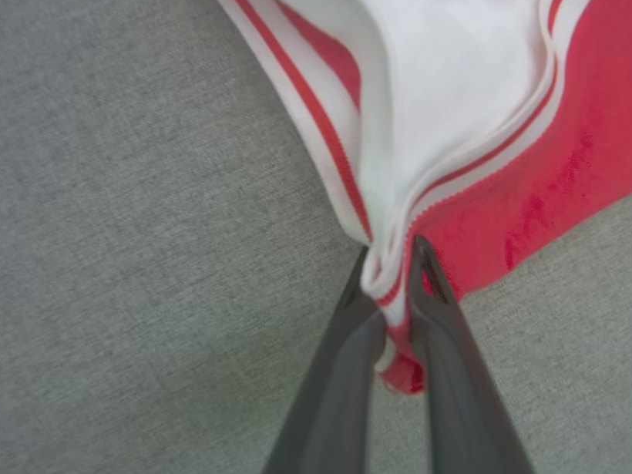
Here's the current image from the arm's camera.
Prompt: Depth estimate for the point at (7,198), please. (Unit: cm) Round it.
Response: 13 centimetres or so.

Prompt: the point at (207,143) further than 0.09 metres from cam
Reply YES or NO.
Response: YES

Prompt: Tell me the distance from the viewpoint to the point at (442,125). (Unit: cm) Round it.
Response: Its depth is about 10 centimetres.

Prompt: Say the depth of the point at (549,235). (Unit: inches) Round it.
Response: I'd estimate 5 inches.

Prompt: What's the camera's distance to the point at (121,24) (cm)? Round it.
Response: Close to 13 centimetres.

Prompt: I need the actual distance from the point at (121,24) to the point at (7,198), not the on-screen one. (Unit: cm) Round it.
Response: Roughly 7 centimetres.

